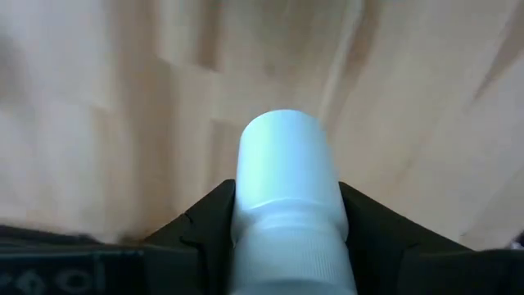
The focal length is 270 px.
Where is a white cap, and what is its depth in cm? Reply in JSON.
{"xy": [290, 220], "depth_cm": 7.3}
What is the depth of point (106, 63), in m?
0.20
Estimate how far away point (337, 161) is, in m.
0.24
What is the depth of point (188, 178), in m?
0.25
